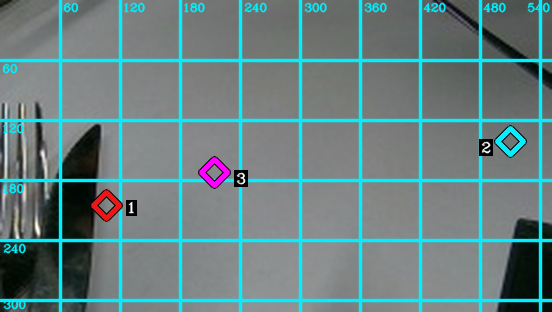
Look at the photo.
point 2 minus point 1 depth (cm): 6.4
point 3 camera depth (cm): 17.3
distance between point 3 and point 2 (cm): 12.2
